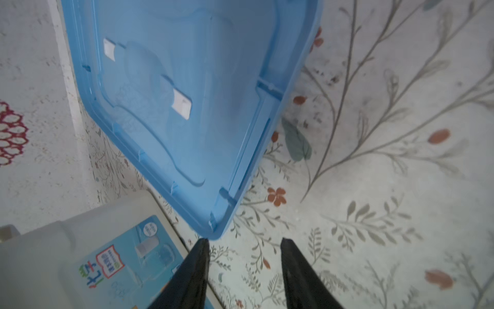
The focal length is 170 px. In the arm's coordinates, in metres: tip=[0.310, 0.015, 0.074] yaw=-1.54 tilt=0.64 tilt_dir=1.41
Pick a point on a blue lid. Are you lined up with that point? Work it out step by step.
Blue lid: at (187, 70)
Going straight down, the gripper lands at: (287, 193)
Gap right in the picture ≈ -0.100 m
Gap up in the picture ≈ 0.090 m
Picture right, in the arm's axes = (cos(yaw), sin(yaw)) = (cos(-1.54), sin(-1.54)) = (0.031, -1.000)
Picture up, in the arm's axes = (-sin(yaw), cos(yaw)) = (1.000, 0.031)
Move = gap right × picture right + gap up × picture up = -0.100 × (0.031, -1.000) + 0.090 × (1.000, 0.031) = (0.087, 0.103) m
Target = tip + move = (0.310, 0.015) + (0.087, 0.103) = (0.397, 0.118) m
Length of the move = √(0.087² + 0.103²) = 0.135 m
Lined up (within 0.02 m)? 0.135 ≥ 0.02, so no
